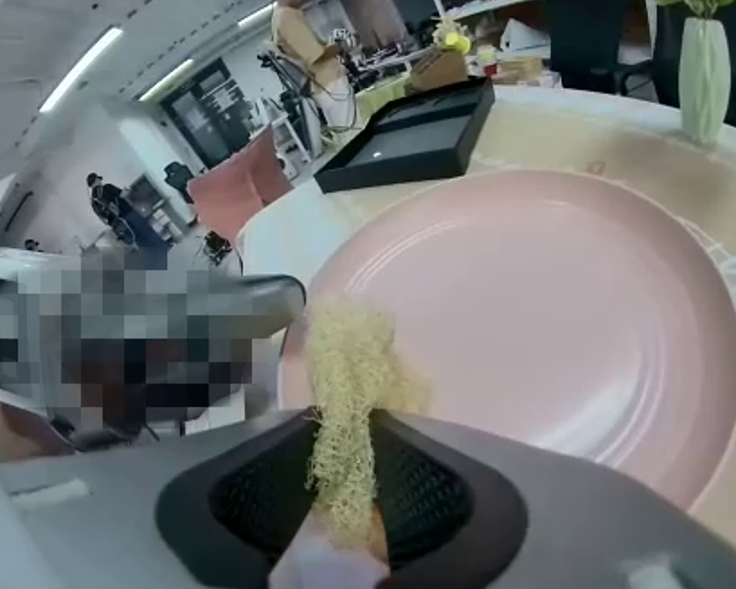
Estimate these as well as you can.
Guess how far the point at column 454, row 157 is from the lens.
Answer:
26.4 cm
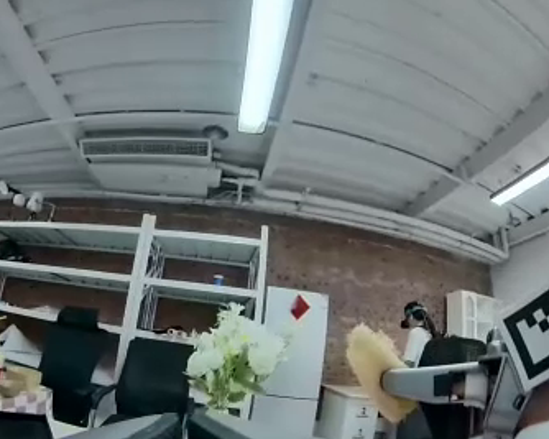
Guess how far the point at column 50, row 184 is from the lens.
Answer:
234.8 cm
